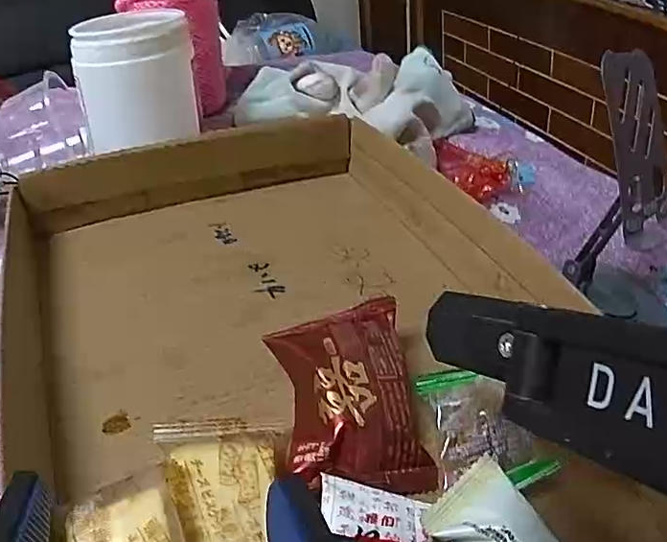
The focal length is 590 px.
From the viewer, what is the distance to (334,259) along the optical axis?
29.1 centimetres

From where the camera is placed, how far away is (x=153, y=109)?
37.0 centimetres

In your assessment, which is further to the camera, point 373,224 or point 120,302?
point 373,224

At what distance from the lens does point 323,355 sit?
0.204 m

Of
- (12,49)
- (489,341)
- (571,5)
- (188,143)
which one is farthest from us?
(12,49)

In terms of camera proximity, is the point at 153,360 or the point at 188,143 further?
the point at 188,143

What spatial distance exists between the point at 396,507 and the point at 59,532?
0.104 metres

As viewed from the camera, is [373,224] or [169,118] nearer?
[373,224]

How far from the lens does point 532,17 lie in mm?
991

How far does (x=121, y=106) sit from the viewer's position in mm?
361

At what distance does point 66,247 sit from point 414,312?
0.184 m

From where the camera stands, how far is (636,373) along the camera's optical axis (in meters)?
0.065

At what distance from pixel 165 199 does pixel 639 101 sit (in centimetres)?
26.0

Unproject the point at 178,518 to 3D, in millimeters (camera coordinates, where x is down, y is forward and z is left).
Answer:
(73, 159, 43)

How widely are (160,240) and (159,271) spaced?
30 millimetres

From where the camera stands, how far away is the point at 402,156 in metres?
0.319

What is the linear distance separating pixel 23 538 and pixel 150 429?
11.6 cm

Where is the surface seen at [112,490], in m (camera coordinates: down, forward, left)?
(0.065, 0.157, 0.063)

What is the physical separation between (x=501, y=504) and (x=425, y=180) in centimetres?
18.3

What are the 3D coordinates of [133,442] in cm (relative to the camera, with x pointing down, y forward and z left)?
(6.1, 19.4, 6.9)

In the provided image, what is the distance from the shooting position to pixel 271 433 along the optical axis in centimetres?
19.3

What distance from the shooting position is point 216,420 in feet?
0.662

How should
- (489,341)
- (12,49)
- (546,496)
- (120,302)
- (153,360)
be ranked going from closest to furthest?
(489,341), (546,496), (153,360), (120,302), (12,49)
